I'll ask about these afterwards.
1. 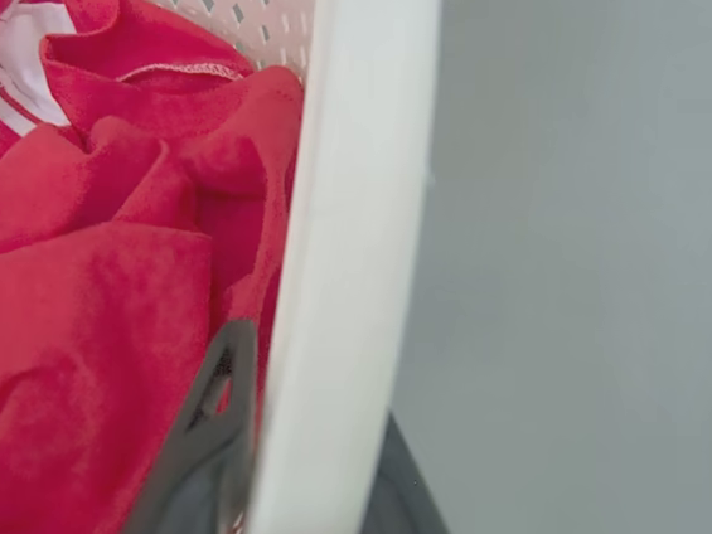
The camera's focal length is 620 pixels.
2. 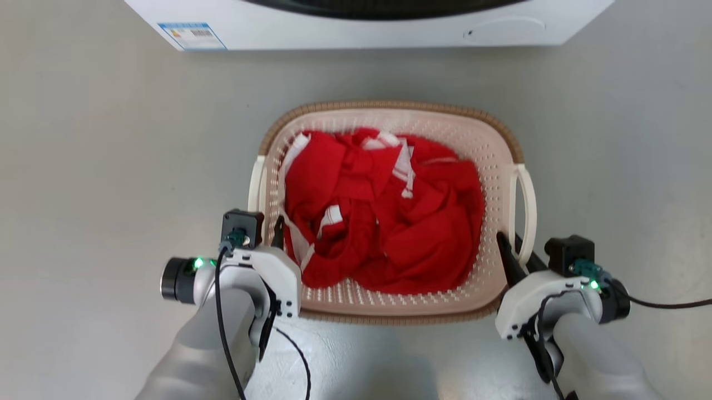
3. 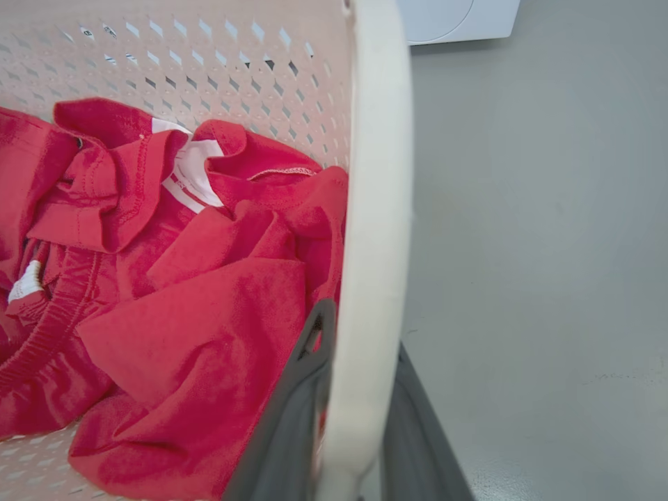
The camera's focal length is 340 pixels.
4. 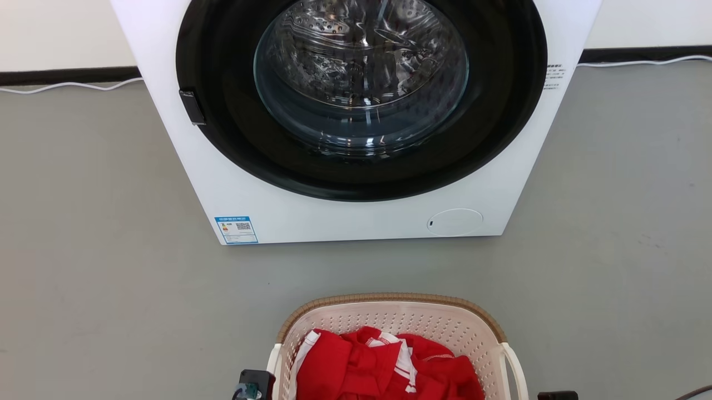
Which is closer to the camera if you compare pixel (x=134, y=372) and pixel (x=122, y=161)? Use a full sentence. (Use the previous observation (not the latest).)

Of pixel (x=134, y=372) and pixel (x=122, y=161), the camera is closer to pixel (x=134, y=372).

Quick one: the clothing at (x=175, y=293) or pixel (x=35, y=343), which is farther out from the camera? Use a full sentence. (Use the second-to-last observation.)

Of pixel (x=35, y=343) and the clothing at (x=175, y=293), the one sitting further away is pixel (x=35, y=343).

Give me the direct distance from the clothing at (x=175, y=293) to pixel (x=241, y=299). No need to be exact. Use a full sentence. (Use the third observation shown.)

distance from the clothing at (x=175, y=293) to pixel (x=241, y=299) is roughly 1 inch

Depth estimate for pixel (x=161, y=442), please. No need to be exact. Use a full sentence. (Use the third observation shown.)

The depth of pixel (x=161, y=442) is 6 inches.

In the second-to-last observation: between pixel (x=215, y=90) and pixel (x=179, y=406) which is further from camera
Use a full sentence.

Of the pair pixel (x=215, y=90) and pixel (x=179, y=406), the one farther out is pixel (x=215, y=90).

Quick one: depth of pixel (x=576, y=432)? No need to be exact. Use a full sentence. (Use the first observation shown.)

The distance from the camera to pixel (x=576, y=432) comes out to 9 inches.

